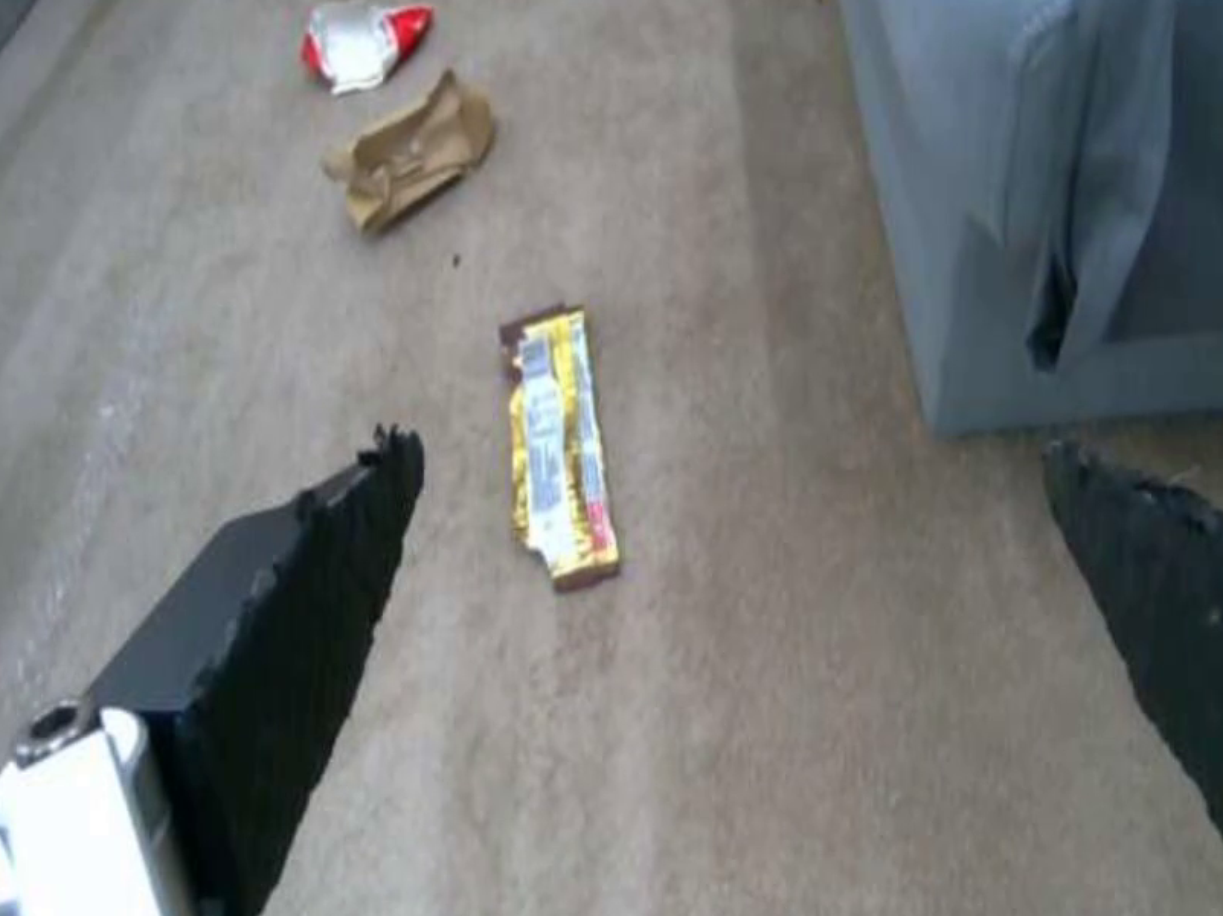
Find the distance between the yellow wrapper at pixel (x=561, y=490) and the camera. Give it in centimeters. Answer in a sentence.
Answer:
The camera sees the yellow wrapper at pixel (x=561, y=490) at a depth of 58.6 cm.
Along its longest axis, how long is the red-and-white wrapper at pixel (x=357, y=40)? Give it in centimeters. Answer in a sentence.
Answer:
In real life, the red-and-white wrapper at pixel (x=357, y=40) is about 13.9 cm long.
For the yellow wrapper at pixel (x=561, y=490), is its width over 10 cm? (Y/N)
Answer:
N.
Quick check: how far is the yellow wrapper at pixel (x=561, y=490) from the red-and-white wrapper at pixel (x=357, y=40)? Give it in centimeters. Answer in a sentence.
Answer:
In the real scene, the yellow wrapper at pixel (x=561, y=490) and the red-and-white wrapper at pixel (x=357, y=40) are separated by 61.6 cm, point to point.
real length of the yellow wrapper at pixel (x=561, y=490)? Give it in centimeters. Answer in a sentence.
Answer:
Based on the photo, the length of the yellow wrapper at pixel (x=561, y=490) is estimated at 21.1 cm.
